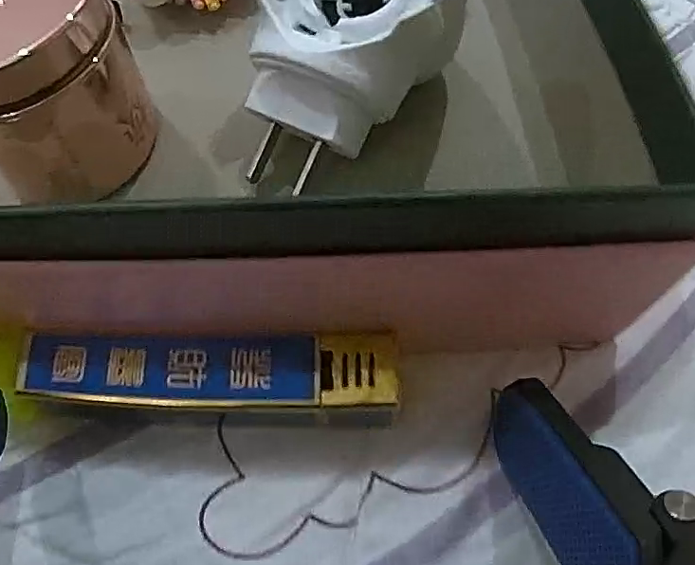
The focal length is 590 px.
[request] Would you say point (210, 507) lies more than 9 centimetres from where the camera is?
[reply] yes
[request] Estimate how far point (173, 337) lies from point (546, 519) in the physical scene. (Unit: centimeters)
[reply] 8
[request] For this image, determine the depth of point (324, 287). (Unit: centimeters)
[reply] 10
